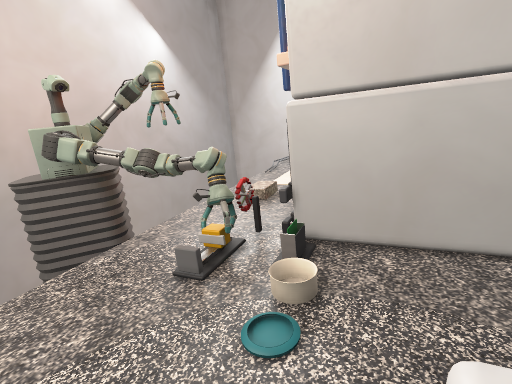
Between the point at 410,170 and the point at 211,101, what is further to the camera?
the point at 211,101

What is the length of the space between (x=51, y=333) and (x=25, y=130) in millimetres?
1906

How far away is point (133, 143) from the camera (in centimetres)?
278.6

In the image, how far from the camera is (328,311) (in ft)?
1.986

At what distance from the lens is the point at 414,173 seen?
76.1cm

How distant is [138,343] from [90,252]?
86.2 centimetres

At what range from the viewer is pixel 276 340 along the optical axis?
538 millimetres

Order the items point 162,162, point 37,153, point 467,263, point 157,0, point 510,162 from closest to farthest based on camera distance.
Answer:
point 510,162
point 467,263
point 162,162
point 37,153
point 157,0

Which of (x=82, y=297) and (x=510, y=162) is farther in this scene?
(x=82, y=297)

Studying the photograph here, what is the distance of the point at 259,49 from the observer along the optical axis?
393.5 cm

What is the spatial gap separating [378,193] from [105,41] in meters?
2.711

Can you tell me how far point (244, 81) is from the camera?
4150mm

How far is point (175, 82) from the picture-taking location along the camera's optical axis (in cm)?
330.3

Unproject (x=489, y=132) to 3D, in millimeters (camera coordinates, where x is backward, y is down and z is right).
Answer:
(-671, -139, 547)

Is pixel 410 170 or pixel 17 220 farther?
pixel 17 220

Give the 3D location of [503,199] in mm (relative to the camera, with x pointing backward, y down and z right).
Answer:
(-694, 18, 600)

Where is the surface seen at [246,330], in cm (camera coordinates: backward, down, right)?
(-55.8, 27.0, -1.9)

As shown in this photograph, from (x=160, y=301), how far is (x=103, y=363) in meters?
0.185

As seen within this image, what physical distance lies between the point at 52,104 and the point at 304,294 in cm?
130.1

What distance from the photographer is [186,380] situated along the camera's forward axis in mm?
477

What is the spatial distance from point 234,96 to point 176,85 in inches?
45.23

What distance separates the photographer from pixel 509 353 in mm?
464

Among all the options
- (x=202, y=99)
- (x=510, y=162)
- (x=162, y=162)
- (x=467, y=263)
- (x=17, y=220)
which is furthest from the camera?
(x=202, y=99)
